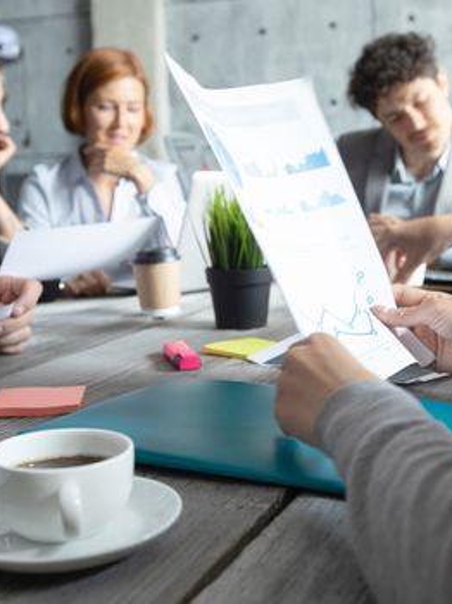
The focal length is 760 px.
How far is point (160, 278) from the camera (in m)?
1.50
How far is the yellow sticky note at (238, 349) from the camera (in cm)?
115.1
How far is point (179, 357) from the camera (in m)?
1.06
